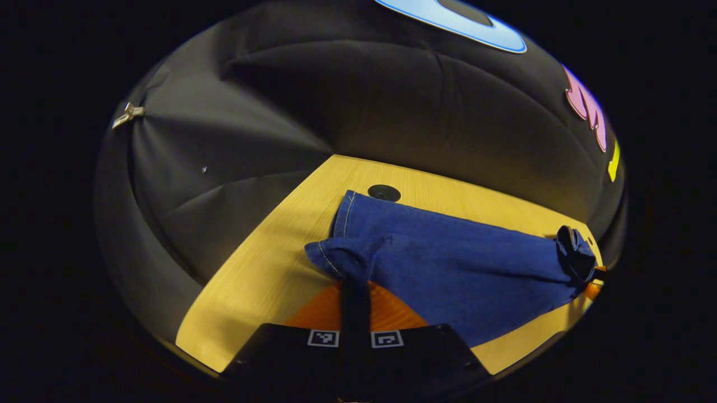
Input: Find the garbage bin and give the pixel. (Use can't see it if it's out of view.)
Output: can't see it
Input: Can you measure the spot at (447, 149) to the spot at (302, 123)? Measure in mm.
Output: 311 mm
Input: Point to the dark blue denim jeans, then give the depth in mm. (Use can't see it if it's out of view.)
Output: (448, 268), 187 mm
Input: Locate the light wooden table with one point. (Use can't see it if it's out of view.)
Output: (263, 263)
